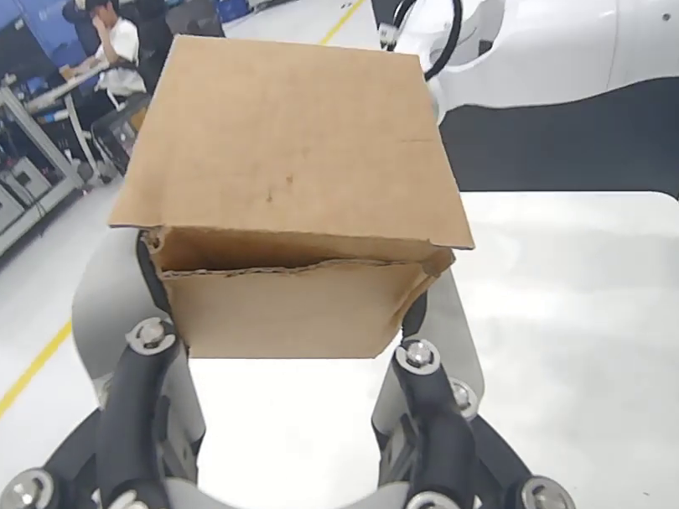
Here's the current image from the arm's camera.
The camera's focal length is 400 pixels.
### Exceeds 60 millimeters in width: the carton at 289,185? (Y/N)
Y

### What's the range from the camera to the carton at 289,185 in mm? Answer in a sentence.
The camera sees the carton at 289,185 at a depth of 98 millimeters.

